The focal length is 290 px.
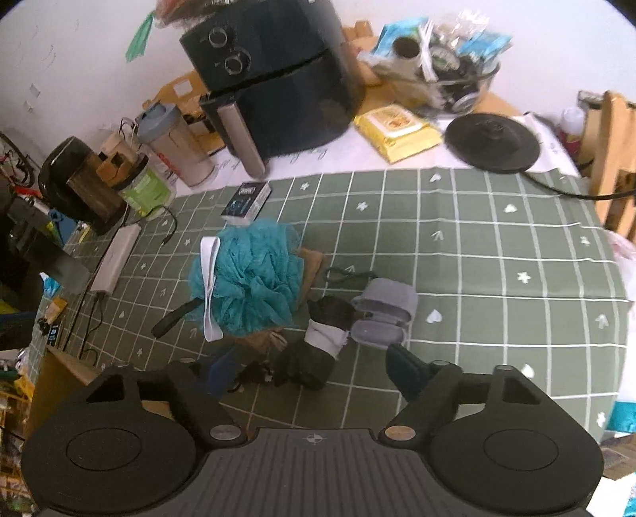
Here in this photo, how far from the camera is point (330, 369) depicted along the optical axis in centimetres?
26.2

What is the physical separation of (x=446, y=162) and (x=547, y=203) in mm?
155

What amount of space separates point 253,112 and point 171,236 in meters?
0.26

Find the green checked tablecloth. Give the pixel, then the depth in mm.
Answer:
[477, 247], 292 mm

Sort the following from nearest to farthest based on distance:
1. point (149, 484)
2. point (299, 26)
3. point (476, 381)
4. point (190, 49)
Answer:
point (149, 484) → point (476, 381) → point (299, 26) → point (190, 49)

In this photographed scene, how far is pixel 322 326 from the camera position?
0.27m

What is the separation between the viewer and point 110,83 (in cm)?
77.8

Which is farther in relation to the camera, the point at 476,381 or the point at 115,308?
the point at 115,308

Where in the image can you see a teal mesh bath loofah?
(251, 278)

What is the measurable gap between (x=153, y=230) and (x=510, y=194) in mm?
622

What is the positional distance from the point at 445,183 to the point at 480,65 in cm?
19.9

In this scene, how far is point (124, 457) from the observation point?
0.136ft

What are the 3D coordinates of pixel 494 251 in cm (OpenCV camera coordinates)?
(19.6, -2.7, 28.2)

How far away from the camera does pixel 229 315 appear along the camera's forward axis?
26.9 cm

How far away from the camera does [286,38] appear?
334mm

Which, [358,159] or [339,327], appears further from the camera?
[358,159]

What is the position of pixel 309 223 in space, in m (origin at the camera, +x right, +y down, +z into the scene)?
(-0.006, -0.071, 0.394)

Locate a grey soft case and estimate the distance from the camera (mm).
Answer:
[384, 314], 281 mm

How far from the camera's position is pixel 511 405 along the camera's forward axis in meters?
0.06

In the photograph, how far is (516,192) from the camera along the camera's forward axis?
12.08 inches
